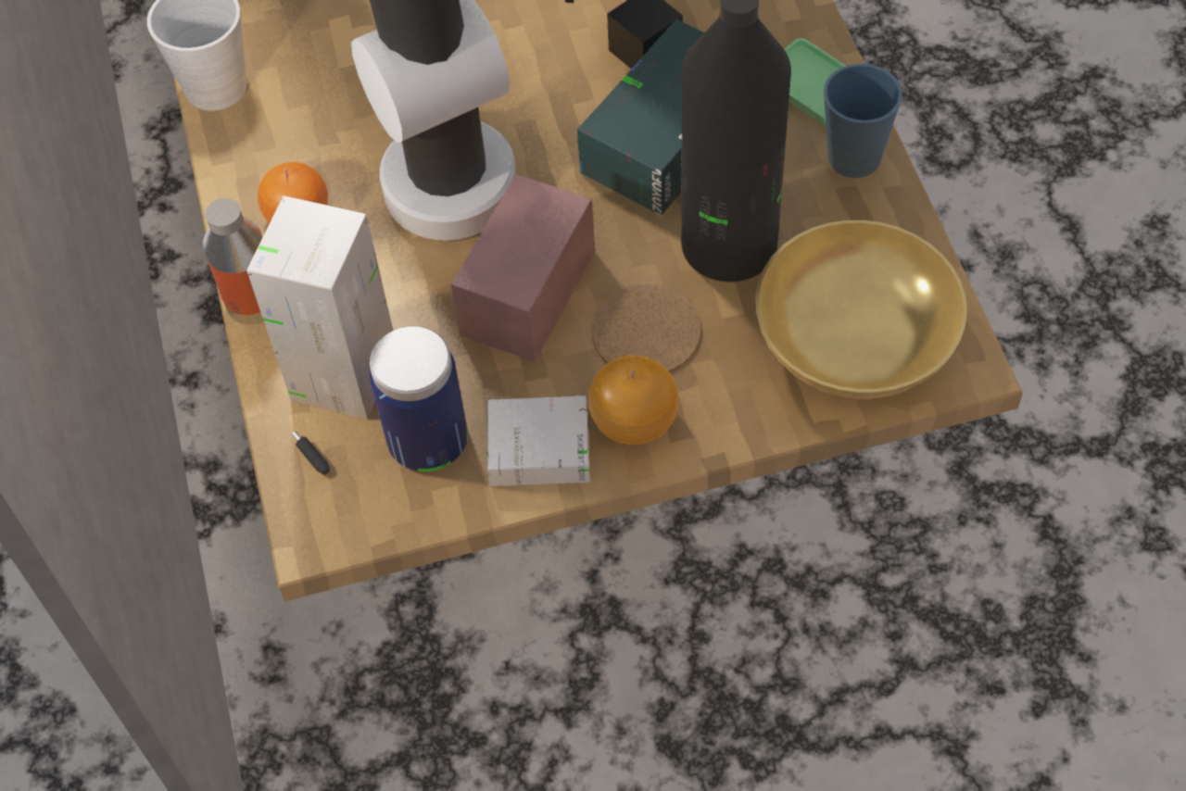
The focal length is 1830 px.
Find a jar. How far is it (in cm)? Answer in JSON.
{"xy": [418, 398], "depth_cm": 145.4}
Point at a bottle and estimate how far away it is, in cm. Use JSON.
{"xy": [733, 144], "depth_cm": 148.4}
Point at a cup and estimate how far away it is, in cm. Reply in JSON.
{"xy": [208, 65], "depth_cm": 171.2}
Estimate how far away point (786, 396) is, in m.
1.58
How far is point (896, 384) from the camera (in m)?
1.56
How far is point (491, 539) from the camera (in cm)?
153.2
